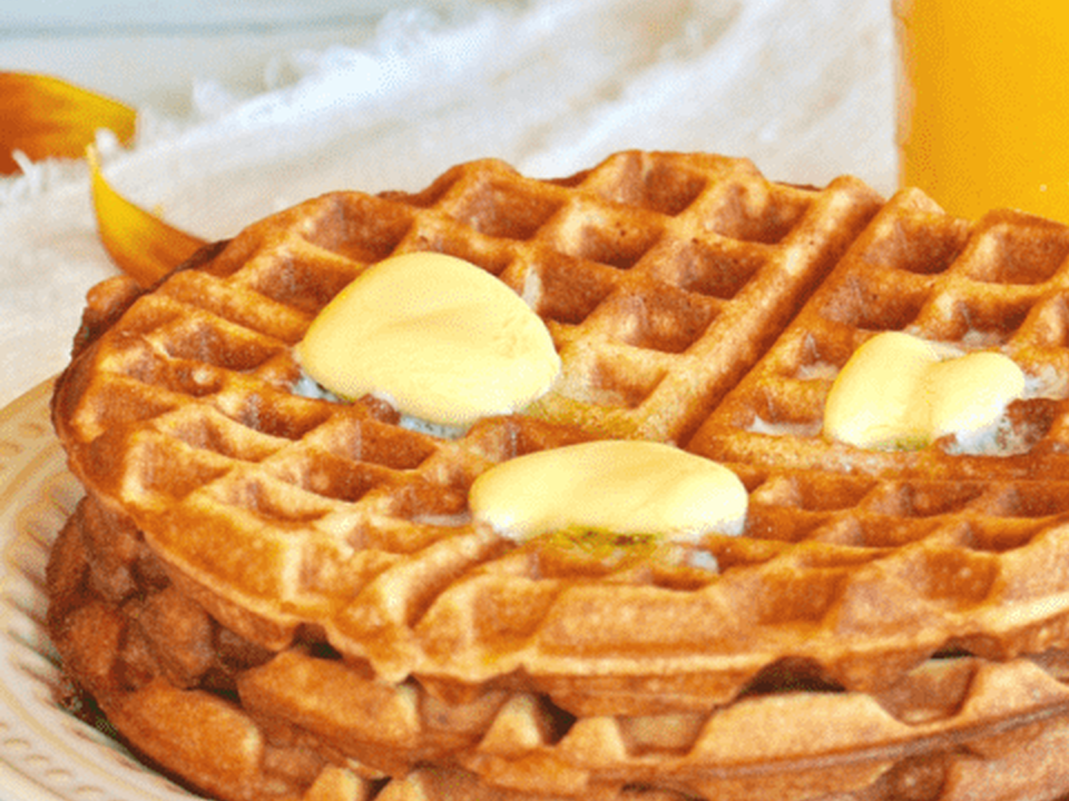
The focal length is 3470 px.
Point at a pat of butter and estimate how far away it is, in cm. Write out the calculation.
Pixel: (609, 492)
Edges: (471, 492), (744, 490)
Apparent size = √((744 - 471)² + (492 - 490)²) = 273 px
Real size ≈ 4.3 cm
Depth = focal length × real size / apparent size = 3470 × 4.3 / 273 = 54.7 cm
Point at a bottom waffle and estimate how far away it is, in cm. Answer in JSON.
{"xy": [638, 766], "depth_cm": 49.7}
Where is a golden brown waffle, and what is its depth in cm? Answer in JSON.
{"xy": [660, 624], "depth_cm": 50.3}
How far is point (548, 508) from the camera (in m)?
0.54
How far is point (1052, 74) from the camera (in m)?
0.68
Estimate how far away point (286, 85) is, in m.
0.82
